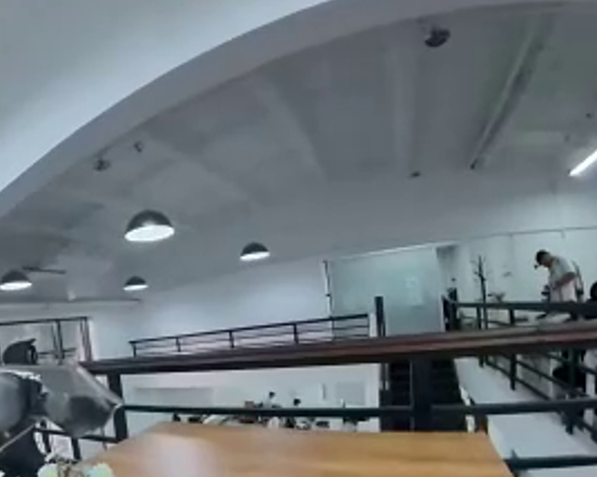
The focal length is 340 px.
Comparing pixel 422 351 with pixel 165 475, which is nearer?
pixel 165 475

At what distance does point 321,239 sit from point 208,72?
18.824 feet

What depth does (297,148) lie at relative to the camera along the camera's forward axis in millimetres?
5503

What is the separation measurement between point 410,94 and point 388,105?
326mm

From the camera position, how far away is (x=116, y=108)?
1403 mm

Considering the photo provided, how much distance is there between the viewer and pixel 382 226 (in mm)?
6928

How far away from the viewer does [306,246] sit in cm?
704.4

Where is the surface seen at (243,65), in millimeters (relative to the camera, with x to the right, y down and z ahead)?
(-177, -708, 1415)

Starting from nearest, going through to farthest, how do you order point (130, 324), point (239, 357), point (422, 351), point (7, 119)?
point (422, 351) < point (239, 357) < point (7, 119) < point (130, 324)

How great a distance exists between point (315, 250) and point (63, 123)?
19.006 feet

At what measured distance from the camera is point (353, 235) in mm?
6979

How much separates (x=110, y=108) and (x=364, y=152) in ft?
16.383

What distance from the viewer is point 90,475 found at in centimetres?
28.5

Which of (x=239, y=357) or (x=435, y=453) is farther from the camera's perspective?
(x=239, y=357)

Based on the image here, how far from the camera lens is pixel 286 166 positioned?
596.1 centimetres

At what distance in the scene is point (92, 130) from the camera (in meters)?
1.467

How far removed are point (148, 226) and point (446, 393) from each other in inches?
197.25

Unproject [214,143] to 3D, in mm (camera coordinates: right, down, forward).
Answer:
(-1081, -1348, 4820)

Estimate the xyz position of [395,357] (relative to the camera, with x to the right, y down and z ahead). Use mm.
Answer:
(305, 335, 1022)

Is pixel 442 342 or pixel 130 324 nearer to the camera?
pixel 442 342

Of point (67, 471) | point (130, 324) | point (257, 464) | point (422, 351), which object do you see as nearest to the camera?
point (67, 471)

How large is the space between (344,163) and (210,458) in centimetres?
593.6

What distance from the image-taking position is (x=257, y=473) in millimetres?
603
